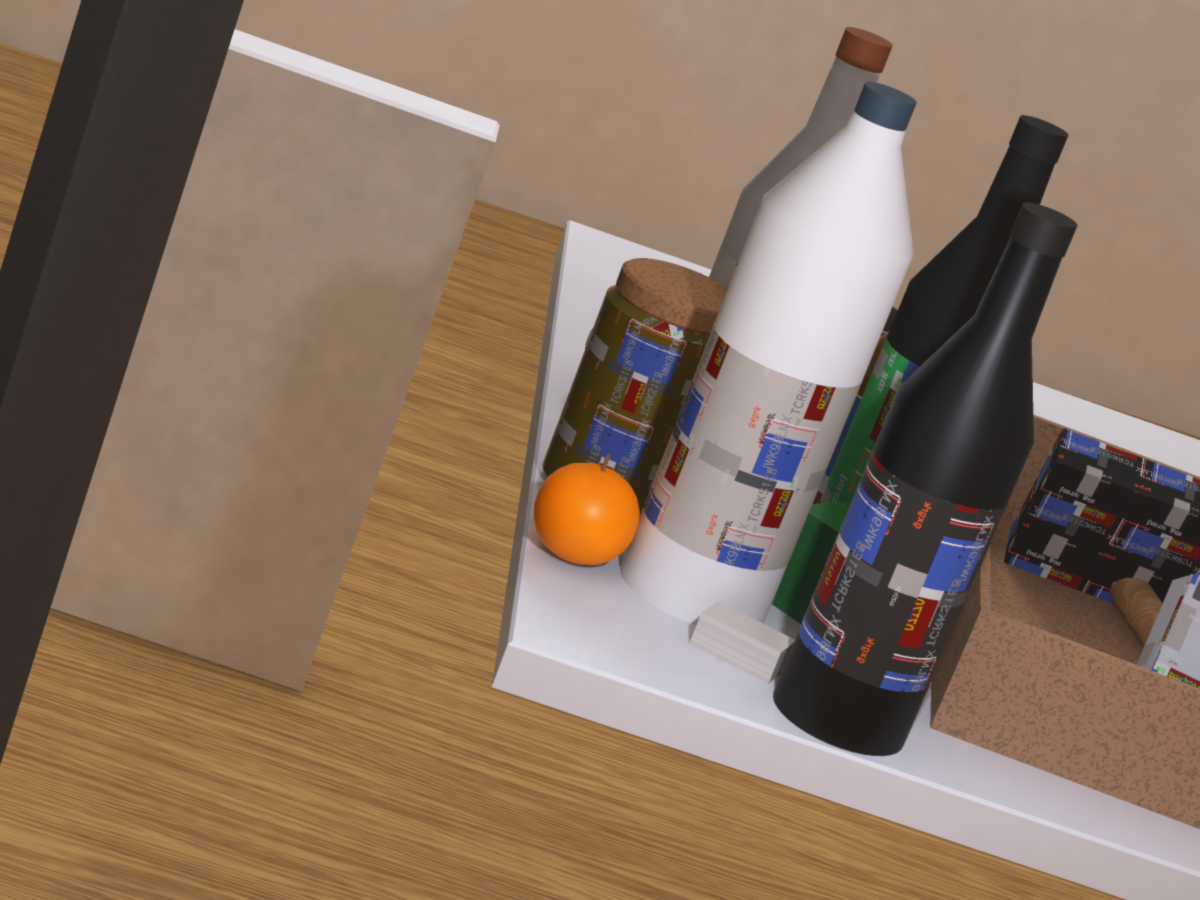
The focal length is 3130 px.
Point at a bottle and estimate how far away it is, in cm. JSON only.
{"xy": [779, 372], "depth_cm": 169.8}
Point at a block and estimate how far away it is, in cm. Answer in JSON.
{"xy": [742, 642], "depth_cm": 170.9}
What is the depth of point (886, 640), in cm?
164.0
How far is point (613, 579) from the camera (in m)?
1.769
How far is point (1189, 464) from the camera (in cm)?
237.8
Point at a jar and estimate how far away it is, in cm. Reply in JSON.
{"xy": [636, 371], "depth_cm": 181.7}
